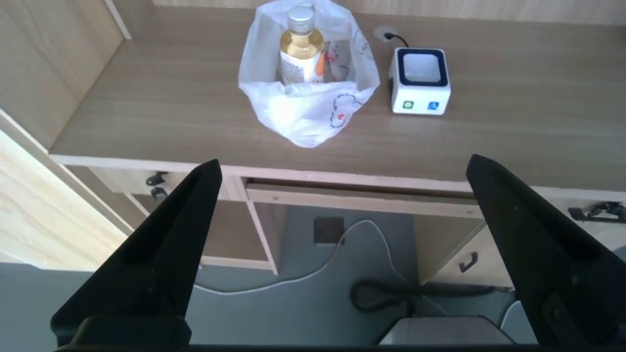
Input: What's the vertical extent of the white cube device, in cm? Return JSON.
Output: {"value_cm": 6.6}
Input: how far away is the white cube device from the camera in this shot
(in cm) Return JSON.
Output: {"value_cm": 57.3}
